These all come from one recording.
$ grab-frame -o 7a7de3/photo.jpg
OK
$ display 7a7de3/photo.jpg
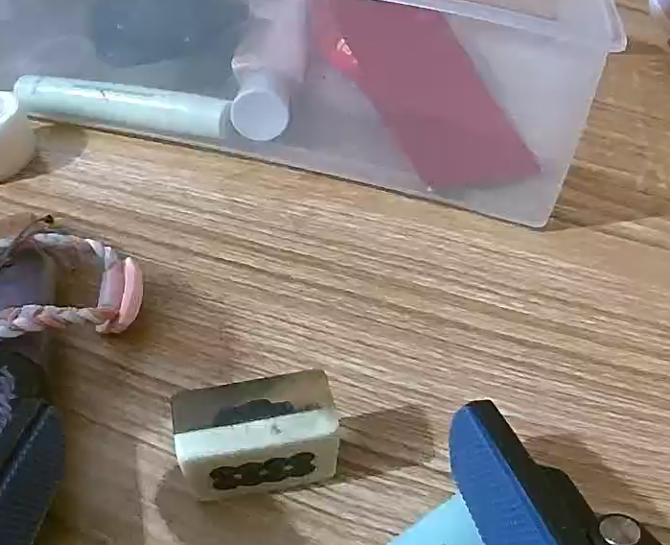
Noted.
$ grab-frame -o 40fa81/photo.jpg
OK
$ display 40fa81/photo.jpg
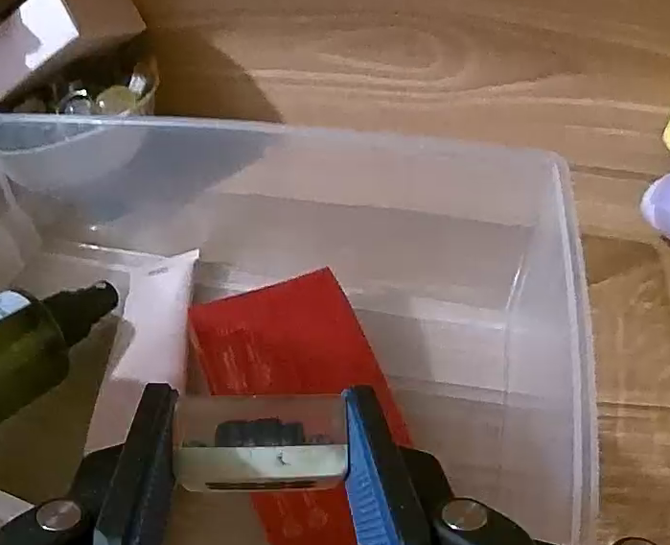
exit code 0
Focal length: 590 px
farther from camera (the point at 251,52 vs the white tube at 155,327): the point at 251,52
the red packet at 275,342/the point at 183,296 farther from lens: the point at 183,296
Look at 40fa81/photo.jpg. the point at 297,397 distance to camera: 0.118 m
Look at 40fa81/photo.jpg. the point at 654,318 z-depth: 0.237 m
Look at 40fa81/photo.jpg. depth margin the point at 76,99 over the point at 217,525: 0.095 m
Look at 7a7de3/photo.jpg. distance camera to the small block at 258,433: 0.115 m
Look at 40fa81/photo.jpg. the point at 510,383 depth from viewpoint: 0.215 m
